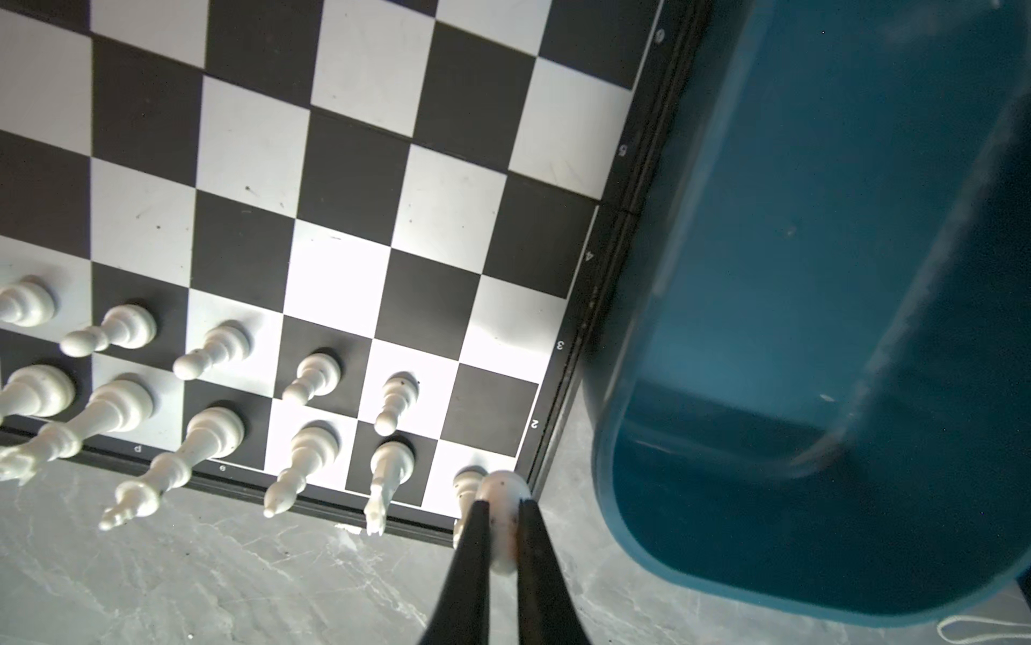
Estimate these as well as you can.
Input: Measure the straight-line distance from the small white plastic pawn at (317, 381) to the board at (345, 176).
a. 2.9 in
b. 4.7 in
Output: a
